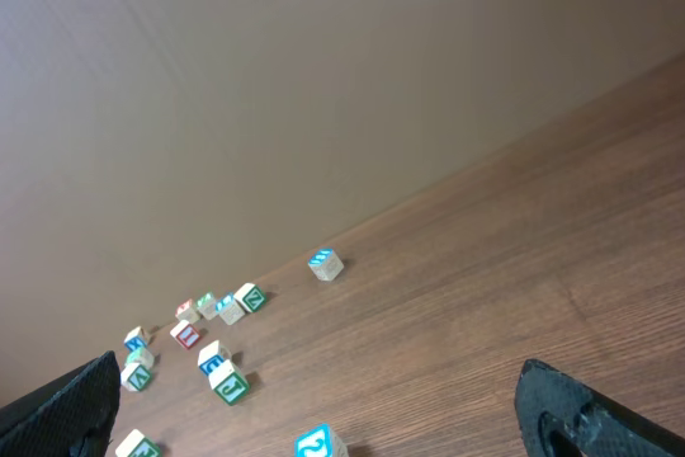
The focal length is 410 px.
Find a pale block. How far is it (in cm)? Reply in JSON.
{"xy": [213, 354], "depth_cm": 49.4}
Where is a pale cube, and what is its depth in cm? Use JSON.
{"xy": [230, 311], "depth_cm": 60.1}
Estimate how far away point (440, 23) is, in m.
0.516
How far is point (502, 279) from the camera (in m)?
0.366
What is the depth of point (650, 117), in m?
0.441
